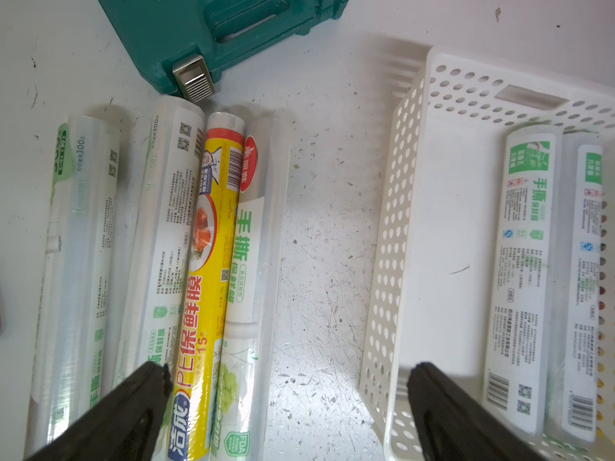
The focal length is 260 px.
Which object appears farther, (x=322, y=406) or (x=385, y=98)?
(x=385, y=98)

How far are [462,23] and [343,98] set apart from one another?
0.194 meters

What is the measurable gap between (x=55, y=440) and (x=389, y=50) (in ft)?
1.337

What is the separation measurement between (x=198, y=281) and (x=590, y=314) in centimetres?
38.5

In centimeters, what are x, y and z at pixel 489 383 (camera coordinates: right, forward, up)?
(18.4, 27.8, -14.6)

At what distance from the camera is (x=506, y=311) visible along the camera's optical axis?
280 millimetres

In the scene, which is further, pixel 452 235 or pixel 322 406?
pixel 452 235

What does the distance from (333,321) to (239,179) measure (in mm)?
174

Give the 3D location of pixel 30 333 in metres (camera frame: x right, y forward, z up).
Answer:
(-0.272, 0.233, -0.095)

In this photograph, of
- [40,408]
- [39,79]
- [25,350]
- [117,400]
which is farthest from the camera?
[39,79]

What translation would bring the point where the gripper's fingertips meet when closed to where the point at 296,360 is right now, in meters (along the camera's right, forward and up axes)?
(-0.005, 0.180, -0.080)

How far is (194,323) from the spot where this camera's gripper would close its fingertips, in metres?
0.164

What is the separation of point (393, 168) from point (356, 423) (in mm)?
258

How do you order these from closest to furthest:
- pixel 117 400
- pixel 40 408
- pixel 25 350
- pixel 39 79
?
pixel 117 400 < pixel 40 408 < pixel 25 350 < pixel 39 79

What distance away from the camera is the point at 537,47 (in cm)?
36.5

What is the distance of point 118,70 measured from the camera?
10.62 inches

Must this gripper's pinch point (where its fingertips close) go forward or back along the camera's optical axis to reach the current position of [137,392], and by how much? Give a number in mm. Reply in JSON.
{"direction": "back", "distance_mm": 20}

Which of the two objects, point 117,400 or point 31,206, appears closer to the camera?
point 117,400

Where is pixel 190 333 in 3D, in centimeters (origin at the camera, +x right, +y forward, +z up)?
(-10.6, 22.4, -8.7)

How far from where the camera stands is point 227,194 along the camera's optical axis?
0.797ft

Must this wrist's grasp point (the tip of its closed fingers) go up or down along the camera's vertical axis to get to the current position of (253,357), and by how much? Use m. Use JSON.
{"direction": "down", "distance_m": 0.055}

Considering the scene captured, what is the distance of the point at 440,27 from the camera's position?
345 mm

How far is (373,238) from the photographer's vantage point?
0.986ft

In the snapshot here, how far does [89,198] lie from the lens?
216mm

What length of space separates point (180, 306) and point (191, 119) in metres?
0.168

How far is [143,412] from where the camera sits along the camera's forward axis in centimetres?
7.9

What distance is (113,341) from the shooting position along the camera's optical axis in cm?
24.4
